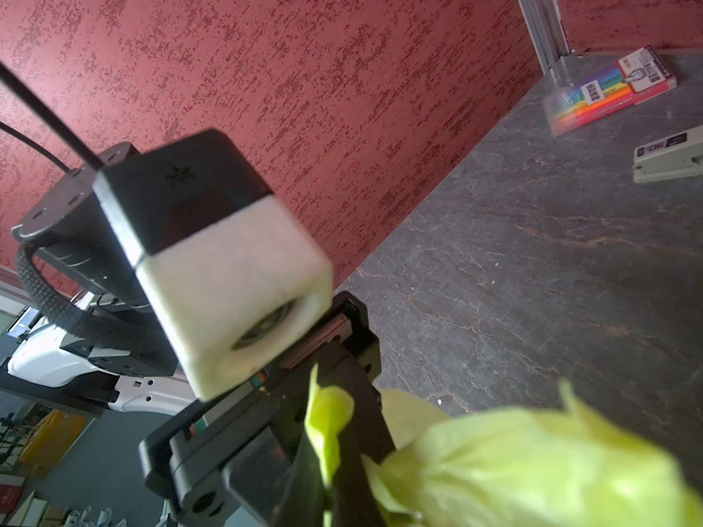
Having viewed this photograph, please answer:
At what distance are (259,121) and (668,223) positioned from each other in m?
0.580

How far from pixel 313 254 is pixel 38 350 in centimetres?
33.1

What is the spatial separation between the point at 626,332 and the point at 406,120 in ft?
1.541

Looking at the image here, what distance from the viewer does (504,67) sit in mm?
633

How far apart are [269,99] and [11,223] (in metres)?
0.505

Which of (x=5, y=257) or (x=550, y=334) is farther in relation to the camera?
(x=5, y=257)

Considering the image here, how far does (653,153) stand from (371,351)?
0.446 m

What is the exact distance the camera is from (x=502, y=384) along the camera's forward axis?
39.7cm

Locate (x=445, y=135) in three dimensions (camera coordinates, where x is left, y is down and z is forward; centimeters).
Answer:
(-19.8, -26.0, 66.2)

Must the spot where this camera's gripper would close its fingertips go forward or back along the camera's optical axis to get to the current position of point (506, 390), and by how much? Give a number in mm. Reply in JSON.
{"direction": "forward", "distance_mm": 295}

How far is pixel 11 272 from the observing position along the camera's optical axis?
1.623ft

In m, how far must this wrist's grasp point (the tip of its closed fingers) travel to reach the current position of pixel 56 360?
0.294

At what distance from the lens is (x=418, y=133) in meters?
0.639

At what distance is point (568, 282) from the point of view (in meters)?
0.408

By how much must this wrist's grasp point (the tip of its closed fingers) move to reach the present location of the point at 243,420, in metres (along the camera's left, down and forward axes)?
(0.030, 0.005, 0.010)

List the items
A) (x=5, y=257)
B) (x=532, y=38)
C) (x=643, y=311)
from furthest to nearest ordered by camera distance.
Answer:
(x=532, y=38) > (x=5, y=257) > (x=643, y=311)

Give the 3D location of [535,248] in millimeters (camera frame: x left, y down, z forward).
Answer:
(-261, -21, 458)

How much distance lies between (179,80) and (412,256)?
504 mm

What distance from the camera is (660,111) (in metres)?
0.444

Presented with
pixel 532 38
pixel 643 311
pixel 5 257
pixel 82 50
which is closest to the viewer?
pixel 643 311

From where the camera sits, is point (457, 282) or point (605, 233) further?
point (457, 282)

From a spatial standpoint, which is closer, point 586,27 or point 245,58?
point 245,58

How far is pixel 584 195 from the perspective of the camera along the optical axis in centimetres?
45.2

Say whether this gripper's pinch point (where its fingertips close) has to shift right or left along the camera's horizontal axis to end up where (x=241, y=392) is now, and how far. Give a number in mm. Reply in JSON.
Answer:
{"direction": "left", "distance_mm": 34}

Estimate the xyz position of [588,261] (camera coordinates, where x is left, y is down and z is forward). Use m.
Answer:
(-0.294, -0.003, 0.406)

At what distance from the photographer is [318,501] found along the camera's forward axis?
63 mm

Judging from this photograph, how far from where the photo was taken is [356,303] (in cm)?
14.3
